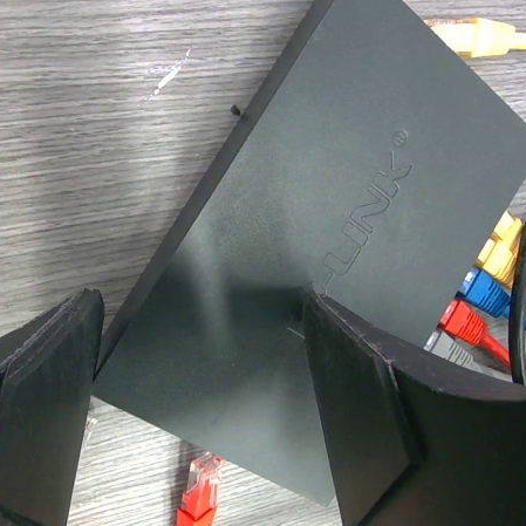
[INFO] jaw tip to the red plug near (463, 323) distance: 10.9 centimeters
